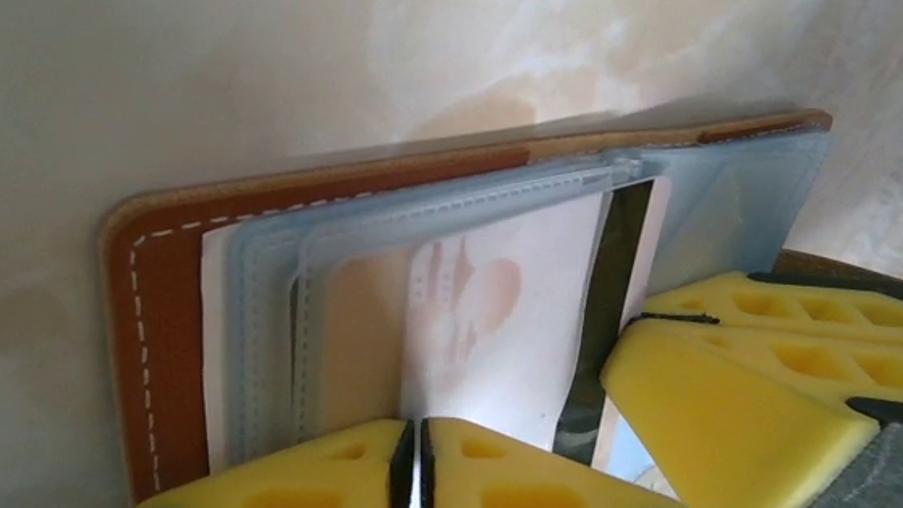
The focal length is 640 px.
(1) Lateral offset, tool tip to the wallet near x=165, y=322? Report lengths in centimeters. Round it.
Solution: left by 3
(2) How far are the pincers' tips from the white card near x=497, y=322? Report lengths in centimeters. Round it.
Solution: 2
(3) how far is the wallet near x=165, y=322 off the gripper line vertically in the hand cam
Report lengths in centimeters. Round it.
Solution: up by 3
